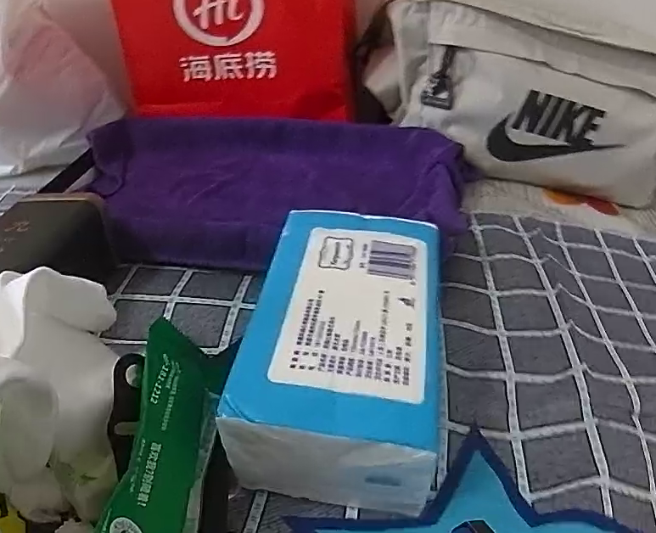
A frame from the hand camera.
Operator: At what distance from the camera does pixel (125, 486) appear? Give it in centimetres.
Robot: 17.5
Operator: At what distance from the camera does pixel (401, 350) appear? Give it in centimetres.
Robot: 22.0
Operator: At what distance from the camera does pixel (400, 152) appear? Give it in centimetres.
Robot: 47.7
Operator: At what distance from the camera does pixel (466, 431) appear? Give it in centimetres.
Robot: 25.5
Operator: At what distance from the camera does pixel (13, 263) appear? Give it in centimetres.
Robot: 26.6
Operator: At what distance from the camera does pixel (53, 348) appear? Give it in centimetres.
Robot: 19.7
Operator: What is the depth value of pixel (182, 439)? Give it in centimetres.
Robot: 20.5
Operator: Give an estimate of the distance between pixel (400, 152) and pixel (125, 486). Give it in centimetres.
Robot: 38.5
